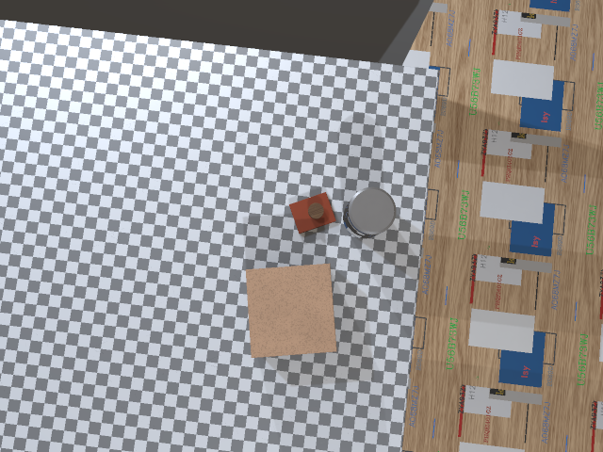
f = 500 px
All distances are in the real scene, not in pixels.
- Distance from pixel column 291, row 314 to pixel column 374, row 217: 20 centimeters
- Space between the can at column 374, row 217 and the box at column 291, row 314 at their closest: 7 centimeters
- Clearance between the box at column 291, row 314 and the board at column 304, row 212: 6 centimeters
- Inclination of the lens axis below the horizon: 85°
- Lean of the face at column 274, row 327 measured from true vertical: 90°
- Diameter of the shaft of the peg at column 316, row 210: 3 centimeters
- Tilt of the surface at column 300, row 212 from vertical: 90°
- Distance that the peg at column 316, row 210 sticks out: 1 centimeter
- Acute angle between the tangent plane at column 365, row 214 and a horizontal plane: 0°
